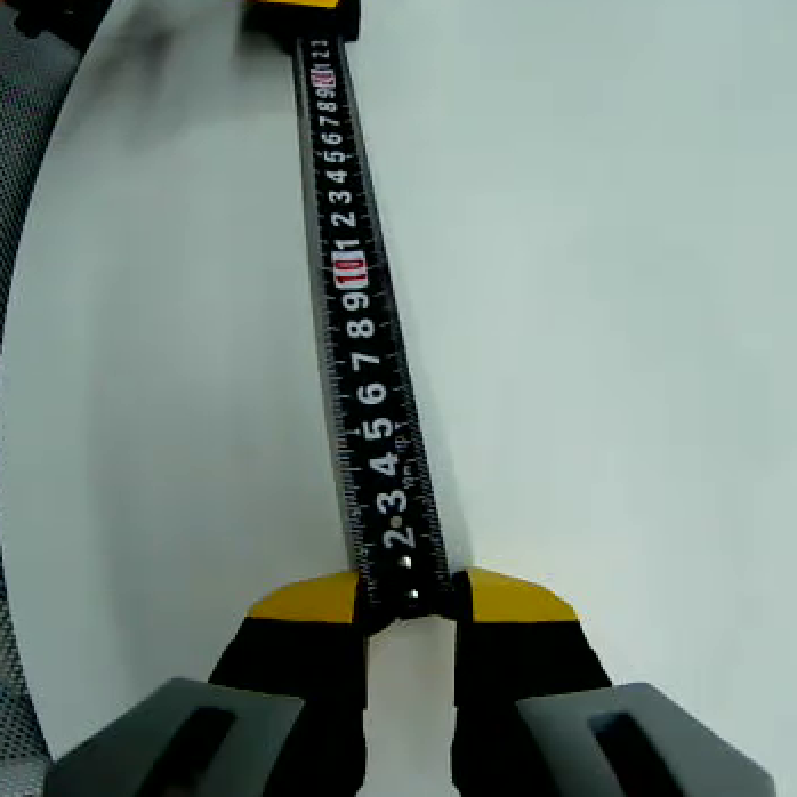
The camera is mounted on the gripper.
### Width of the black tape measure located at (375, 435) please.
Around 0.021 m

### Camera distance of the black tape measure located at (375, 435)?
Around 0.117 m

